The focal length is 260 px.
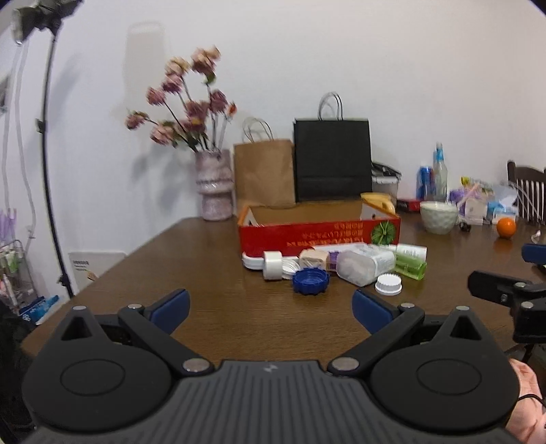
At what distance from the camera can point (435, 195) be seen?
816mm

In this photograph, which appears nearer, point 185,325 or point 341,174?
point 185,325

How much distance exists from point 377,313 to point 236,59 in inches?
39.26

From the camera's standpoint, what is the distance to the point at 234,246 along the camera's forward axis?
0.584 meters

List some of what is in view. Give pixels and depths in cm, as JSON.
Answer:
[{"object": "open red cardboard box", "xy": [317, 232], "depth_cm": 48.8}, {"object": "blue cap", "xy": [311, 280], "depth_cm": 36.4}, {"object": "brown paper bag", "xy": [264, 176], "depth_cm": 86.3}, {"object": "white cap", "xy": [388, 283], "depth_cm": 33.3}, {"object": "black bag", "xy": [333, 161], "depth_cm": 79.6}, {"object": "white tape roll", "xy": [272, 265], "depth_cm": 38.8}]

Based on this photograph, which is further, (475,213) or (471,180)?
(471,180)

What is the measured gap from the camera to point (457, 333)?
73 mm

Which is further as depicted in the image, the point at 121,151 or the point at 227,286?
the point at 121,151

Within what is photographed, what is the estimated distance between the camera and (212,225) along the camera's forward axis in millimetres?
793

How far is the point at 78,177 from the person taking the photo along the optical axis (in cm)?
95.6

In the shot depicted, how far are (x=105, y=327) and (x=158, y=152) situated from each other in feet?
3.246

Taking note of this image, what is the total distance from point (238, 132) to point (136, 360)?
36.39 inches

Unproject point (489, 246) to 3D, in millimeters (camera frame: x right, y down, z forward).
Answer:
(534, 44, 455)

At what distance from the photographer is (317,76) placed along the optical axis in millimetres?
820

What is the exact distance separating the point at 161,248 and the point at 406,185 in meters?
0.899

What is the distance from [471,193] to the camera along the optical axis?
54.3cm

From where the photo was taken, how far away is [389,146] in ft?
2.868

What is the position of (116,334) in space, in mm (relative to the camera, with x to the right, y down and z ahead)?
(-61, 42, 80)
